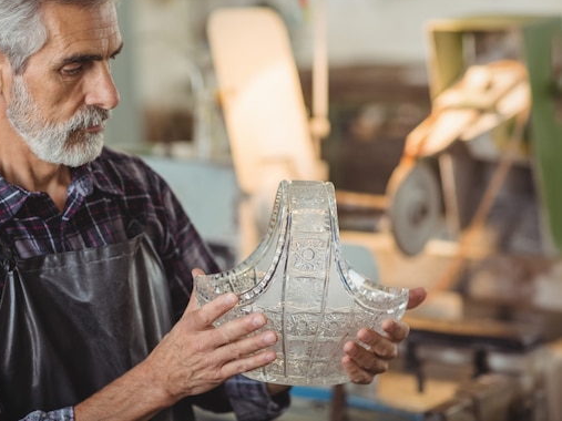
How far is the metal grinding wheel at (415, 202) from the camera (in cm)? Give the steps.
Endpoints: (427, 165), (404, 254)
True size: about 30.4 cm
Size in pixels = sqrt((427 - 404)^2 + (254 - 165)^2) = 92 px
Focal length: about 1000 px
Distance = focal length * true size / size in pixels = 1000 * 30.4 / 92 = 330.4 cm
